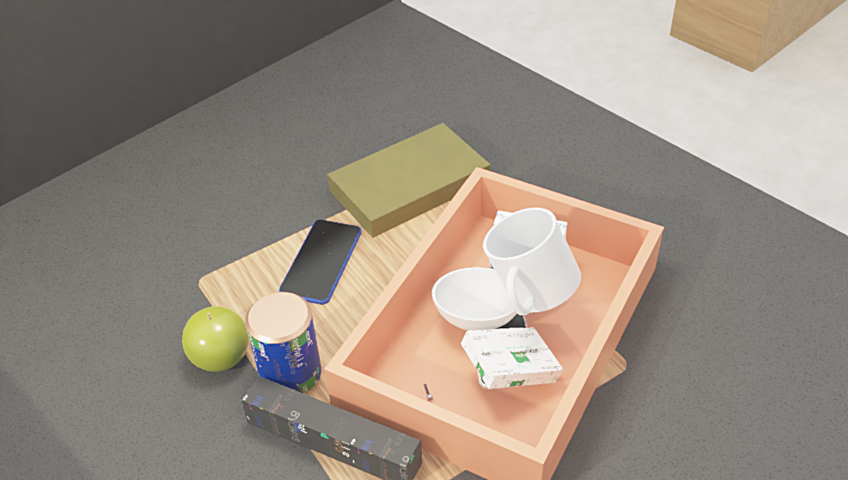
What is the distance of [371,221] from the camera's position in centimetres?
124.9

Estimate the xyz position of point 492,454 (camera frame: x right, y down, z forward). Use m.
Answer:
(0.071, 0.223, 0.965)

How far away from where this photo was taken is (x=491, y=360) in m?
1.033

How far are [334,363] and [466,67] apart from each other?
2.283ft

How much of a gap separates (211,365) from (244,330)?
0.181 feet

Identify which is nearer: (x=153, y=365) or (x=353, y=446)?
(x=353, y=446)

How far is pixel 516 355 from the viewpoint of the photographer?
105.5 cm

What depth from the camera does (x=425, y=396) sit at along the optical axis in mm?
1079

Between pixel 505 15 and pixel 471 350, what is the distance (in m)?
1.944

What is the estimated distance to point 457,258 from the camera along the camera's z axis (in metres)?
1.235

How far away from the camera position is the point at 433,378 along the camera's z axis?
1097 mm

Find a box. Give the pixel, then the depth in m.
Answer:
(511, 357), 1.049 m

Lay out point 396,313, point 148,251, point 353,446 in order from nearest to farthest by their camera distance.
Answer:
point 353,446, point 396,313, point 148,251

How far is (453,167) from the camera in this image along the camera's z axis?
1320 mm

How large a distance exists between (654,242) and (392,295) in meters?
0.330

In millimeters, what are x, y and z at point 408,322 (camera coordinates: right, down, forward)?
(-19, 103, 1159)

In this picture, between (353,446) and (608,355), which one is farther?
(608,355)

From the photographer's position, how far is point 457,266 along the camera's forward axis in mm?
1225
